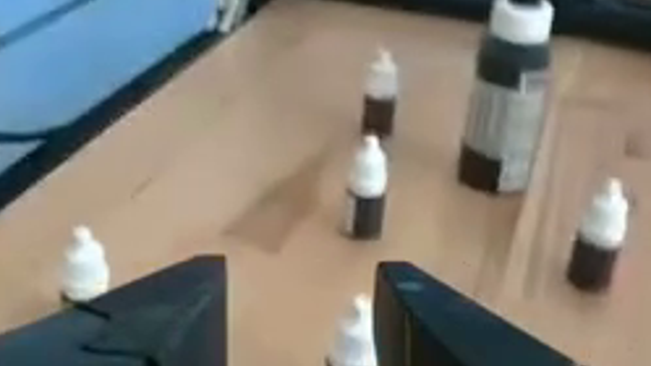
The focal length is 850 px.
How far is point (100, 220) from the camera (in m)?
0.399
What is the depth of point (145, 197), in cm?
42.0
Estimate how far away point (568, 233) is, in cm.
39.7
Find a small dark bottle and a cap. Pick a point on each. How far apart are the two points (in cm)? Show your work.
Small dark bottle: pixel (600, 236), depth: about 35.1 cm
Cap: pixel (346, 346), depth: about 27.8 cm
Difference across the image: about 11.9 cm
Depth difference = 35.1 - 27.8 = 7.3 cm
Straight-line distance = sqrt(difference across the image^2 + depth difference^2) = sqrt(11.9^2 + 7.3^2) = 14.0 cm
